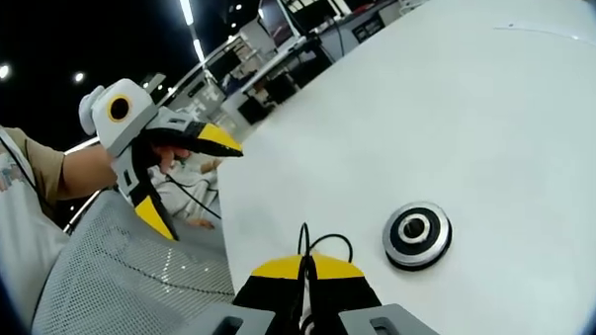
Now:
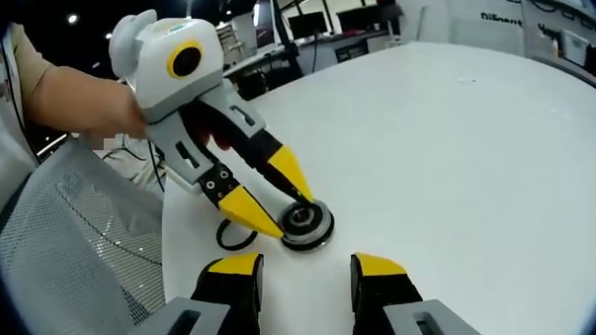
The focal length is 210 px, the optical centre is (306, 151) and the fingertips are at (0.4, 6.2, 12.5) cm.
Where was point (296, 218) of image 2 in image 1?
[407, 233]
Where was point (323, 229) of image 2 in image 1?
[443, 242]
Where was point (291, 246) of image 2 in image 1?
[403, 267]
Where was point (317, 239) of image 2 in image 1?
[437, 256]
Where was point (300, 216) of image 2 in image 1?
[412, 230]
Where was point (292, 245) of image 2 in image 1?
[405, 266]
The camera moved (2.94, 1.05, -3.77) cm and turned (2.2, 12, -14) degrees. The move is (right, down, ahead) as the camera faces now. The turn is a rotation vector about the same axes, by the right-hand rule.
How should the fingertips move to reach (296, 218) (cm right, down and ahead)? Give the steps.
In image 1: (407, 233)
Lens distortion: too large to triangulate
Depth ≈ 15.0 cm
Right of the camera ≈ -0.8 cm
Down from the camera ≈ 5.0 cm
Offset = (right, down, depth) - fingertips = (-0.8, 5.0, 15.0) - (0.4, 6.2, 12.5) = (-1.2, -1.2, 2.5) cm
Between the fingers? no
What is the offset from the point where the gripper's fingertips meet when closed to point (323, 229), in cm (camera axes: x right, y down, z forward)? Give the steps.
In image 1: (443, 242)
Lens distortion: too large to triangulate
Depth ≈ 13.8 cm
Right of the camera ≈ 1.2 cm
Down from the camera ≈ 5.5 cm
Offset = (right, down, depth) - fingertips = (1.2, 5.5, 13.8) - (0.4, 6.2, 12.5) = (0.8, -0.7, 1.3) cm
Between the fingers? maybe
